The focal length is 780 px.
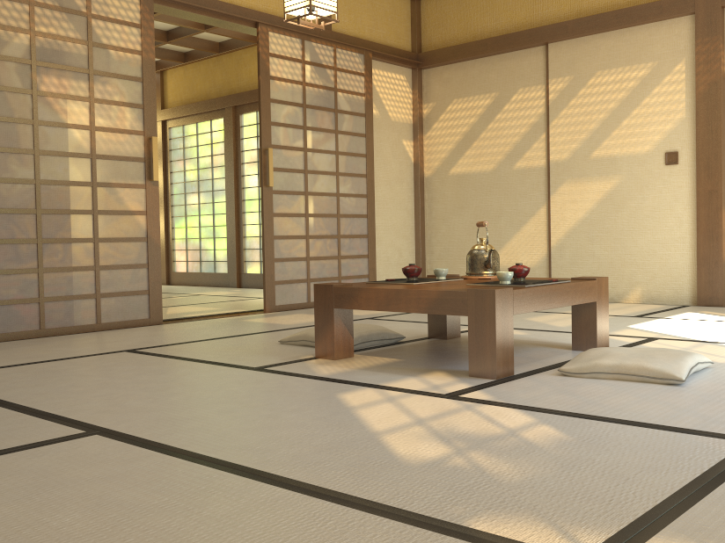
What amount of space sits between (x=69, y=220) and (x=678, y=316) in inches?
157

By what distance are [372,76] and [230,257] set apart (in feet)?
11.3

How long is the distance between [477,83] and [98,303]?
4022 millimetres

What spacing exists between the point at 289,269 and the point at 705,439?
179 inches

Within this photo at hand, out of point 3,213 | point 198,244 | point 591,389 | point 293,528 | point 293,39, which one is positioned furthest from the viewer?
point 198,244

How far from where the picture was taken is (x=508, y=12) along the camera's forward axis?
6955mm

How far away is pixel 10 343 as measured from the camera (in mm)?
4528

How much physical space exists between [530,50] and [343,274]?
2580 mm

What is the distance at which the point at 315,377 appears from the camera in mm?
3155

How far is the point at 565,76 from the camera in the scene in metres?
6.61

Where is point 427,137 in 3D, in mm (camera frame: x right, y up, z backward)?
(638, 1323, -7666)

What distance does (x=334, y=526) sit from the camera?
1503mm

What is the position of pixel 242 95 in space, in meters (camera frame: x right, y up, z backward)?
(-1.44, 2.12, -9.38)

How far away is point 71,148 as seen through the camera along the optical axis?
4.95m

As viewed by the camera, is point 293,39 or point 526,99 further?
point 526,99

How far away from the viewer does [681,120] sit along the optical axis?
5.98 meters

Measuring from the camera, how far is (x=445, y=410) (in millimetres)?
2488

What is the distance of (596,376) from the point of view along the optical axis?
298 centimetres

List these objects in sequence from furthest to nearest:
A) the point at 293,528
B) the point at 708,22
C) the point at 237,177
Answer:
the point at 237,177, the point at 708,22, the point at 293,528

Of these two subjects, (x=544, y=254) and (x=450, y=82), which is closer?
(x=544, y=254)

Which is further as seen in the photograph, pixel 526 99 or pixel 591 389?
pixel 526 99

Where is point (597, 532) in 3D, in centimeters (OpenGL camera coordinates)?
(43, -48, -144)

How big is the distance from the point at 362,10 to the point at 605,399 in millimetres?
5354
